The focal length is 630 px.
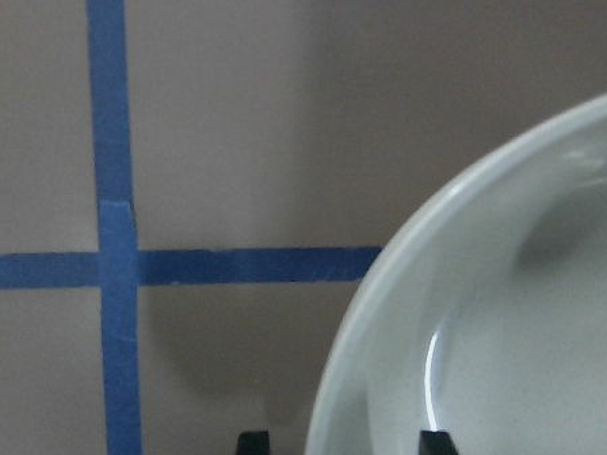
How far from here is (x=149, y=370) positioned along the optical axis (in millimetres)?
177

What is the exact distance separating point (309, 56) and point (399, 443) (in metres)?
0.106

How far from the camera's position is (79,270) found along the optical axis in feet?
0.563

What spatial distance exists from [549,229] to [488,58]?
4.9cm

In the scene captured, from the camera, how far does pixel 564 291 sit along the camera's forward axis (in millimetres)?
170

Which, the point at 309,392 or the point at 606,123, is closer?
the point at 606,123

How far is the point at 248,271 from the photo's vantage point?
0.175 meters

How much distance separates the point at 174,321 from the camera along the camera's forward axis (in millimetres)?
175

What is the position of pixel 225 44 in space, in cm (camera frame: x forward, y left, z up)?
(16.7, 2.1, 4.8)

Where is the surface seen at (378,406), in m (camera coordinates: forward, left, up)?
(0.162, -0.019, -0.047)

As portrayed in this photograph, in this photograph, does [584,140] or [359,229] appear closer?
[584,140]

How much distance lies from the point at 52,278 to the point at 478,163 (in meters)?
0.118

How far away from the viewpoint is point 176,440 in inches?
7.10

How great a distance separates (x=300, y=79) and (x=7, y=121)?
0.078 metres

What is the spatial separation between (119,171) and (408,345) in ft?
0.294

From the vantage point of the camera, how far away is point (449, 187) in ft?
0.540

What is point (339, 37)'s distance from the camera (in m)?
0.169

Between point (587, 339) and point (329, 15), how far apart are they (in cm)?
11.2

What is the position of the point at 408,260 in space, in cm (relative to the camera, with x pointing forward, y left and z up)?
(15.7, -2.6, -0.8)

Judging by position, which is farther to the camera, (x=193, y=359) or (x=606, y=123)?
(x=193, y=359)

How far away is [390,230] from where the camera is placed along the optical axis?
6.96 inches
